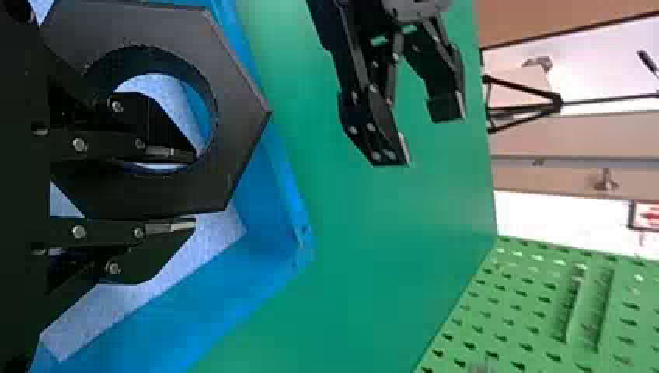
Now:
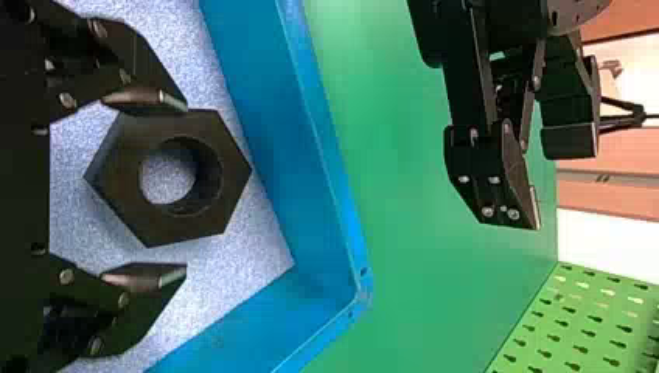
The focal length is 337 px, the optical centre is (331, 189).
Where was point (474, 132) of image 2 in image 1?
[355, 95]
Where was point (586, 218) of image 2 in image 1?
[523, 198]
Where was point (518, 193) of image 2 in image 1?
[386, 135]
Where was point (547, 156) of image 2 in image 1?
[430, 119]
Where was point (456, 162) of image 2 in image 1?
[345, 117]
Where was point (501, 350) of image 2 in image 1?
[449, 316]
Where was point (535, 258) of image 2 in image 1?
[473, 233]
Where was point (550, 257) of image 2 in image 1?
[490, 232]
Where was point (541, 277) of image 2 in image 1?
[483, 250]
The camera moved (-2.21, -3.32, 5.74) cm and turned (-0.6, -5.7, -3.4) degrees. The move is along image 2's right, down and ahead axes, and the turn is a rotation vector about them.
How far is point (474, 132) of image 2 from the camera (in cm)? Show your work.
In image 1: (355, 95)
Lens distortion: small
Without the rotation = (355, 95) rotated by (0.6, 5.7, 3.4) degrees = (395, 93)
Shift in x = 395 − 474 = -79 px
Pixels from centre = 395 − 331 = 64 px
Depth = (focal length × move right − pixels from centre × move ahead) / shift = (337 × (-2.21) − 64 × 5.74) / (-79) = (-744.77 − 367.36) / (-79) = -1112.13 / (-79) = 14.1 cm
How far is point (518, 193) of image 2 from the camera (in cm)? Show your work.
In image 1: (386, 135)
Lens distortion: small
Without the rotation = (386, 135) rotated by (0.6, 5.7, 3.4) degrees = (425, 135)
Shift in x = 425 − 518 = -93 px
Pixels from centre = 425 − 331 = 94 px
Depth = (focal length × move right − pixels from centre × move ahead) / shift = (337 × (-2.21) − 94 × 5.74) / (-93) = (-744.77 − 539.56) / (-93) = -1284.33 / (-93) = 13.8 cm
